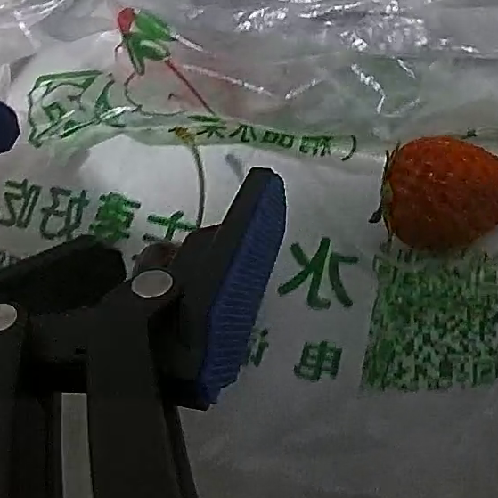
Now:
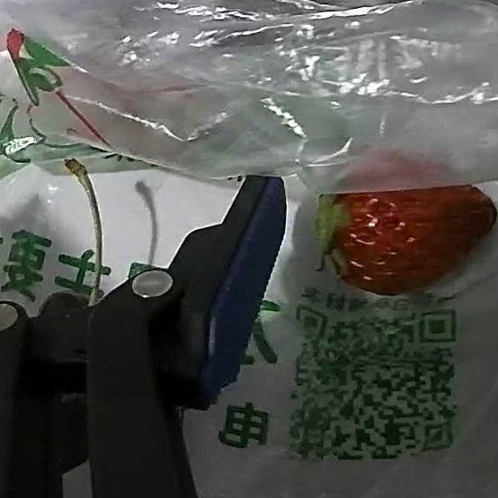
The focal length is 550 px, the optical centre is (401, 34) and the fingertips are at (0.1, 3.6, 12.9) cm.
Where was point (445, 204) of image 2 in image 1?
[489, 176]
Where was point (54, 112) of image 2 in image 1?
[159, 80]
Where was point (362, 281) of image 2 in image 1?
[417, 242]
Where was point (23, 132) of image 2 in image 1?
[119, 102]
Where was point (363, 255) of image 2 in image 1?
[419, 217]
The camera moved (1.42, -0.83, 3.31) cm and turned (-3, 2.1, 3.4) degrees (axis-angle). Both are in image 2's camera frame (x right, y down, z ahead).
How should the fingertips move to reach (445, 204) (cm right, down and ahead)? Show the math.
Match in image 1: (489, 176)
Lens distortion: small
Corrected for the turn = (489, 176) rotated by (3, -2.1, -3.4) degrees = (475, 140)
Disparity in y = 140 - 204 = -64 px
Pixels from centre = 140 - 34 = 106 px
Depth = (focal length * move down - pixels from centre * move ahead) / disparity = (550 * (-0.83) - 106 * 3.31) / (-64) = (-456.5 - 350.86) / (-64) = -807.36 / (-64) = 12.6 cm
Right of the camera = (x - centre x) * depth / focal length = (445 - 401) * 12.6 / 550 = 1.0 cm
Down from the camera = (y - centre y) * depth / focal length = (204 - 34) * 12.6 / 550 = 3.9 cm
Offset = (right, down, depth) - fingertips = (1.0, 3.9, 12.6) - (0.1, 3.6, 12.9) = (0.9, 0.3, -0.3) cm
Would closing now pinch that exact spot? yes
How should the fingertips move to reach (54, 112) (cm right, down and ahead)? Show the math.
Match in image 1: (159, 80)
Lens distortion: too large to triangulate
Depth by eye: about 11.4 cm
Right of the camera: about -8.5 cm
Down from the camera: about 1.9 cm
Offset = (right, down, depth) - fingertips = (-8.5, 1.9, 11.4) - (0.1, 3.6, 12.9) = (-8.6, -1.7, -1.5) cm
Would closing now pinch that exact spot? no
